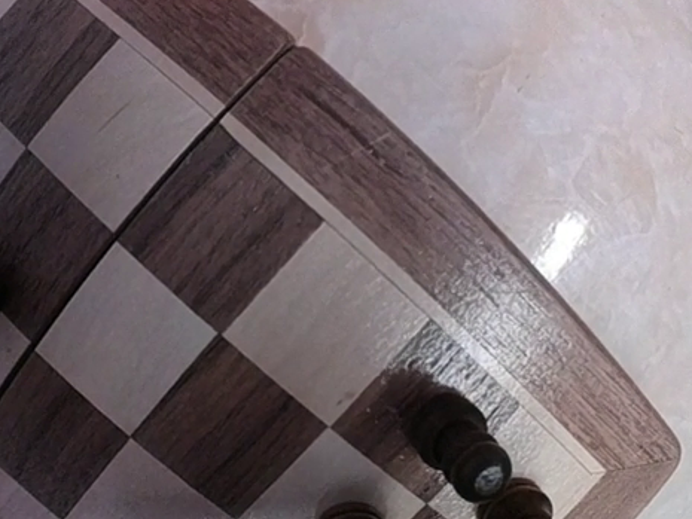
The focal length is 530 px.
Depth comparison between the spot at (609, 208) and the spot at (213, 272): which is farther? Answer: the spot at (609, 208)
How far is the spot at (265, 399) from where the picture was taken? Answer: approx. 10.3 cm
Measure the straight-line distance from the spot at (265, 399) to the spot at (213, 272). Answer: approx. 2.8 cm
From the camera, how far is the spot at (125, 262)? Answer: approx. 9.9 cm
